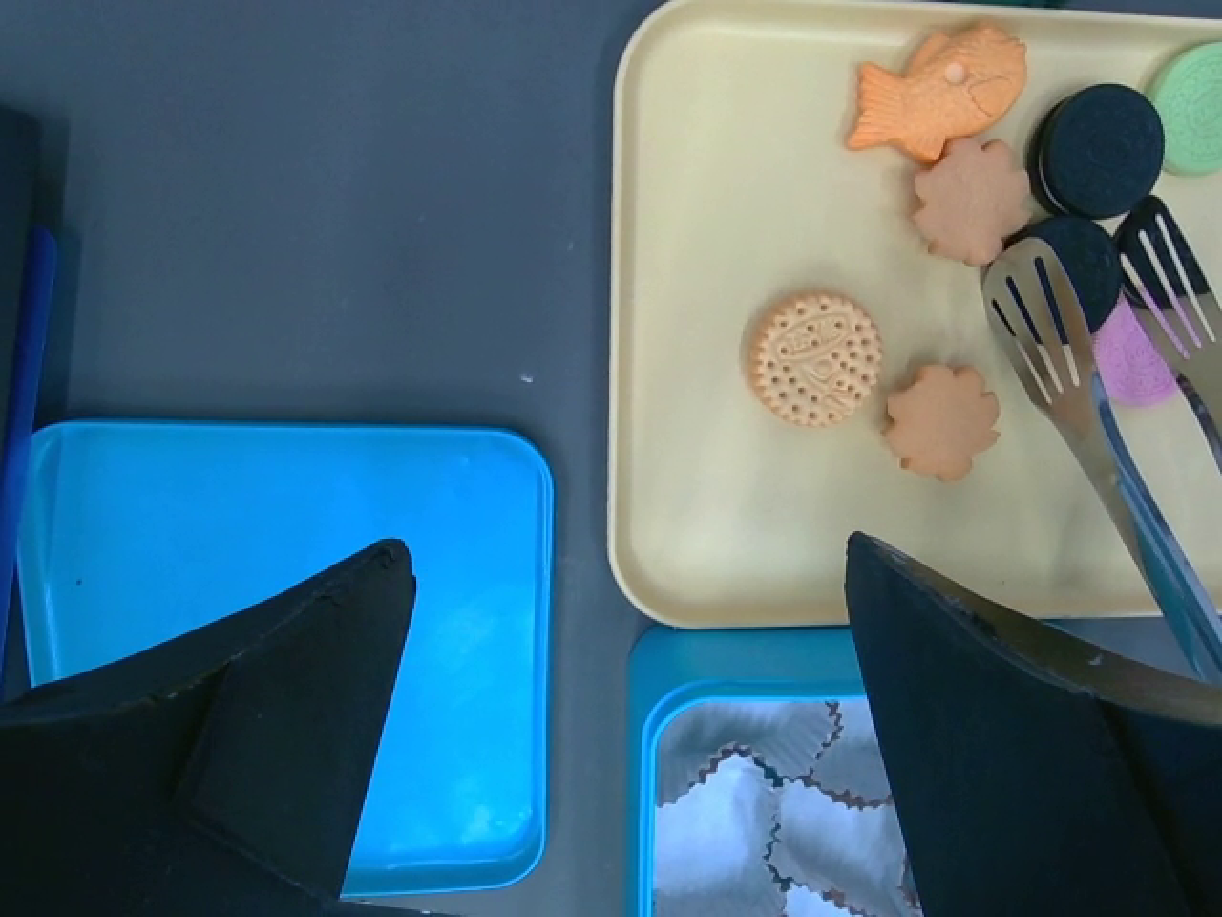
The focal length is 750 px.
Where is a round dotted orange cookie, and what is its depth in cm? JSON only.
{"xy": [816, 348], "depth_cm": 26.6}
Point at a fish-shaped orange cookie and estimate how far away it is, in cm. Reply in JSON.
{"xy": [965, 77], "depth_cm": 25.0}
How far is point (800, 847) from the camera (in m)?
0.290
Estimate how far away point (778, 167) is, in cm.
26.3
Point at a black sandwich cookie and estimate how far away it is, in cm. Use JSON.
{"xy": [1096, 148], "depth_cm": 26.0}
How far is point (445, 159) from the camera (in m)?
0.254
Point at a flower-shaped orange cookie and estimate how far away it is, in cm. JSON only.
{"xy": [974, 195], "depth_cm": 26.0}
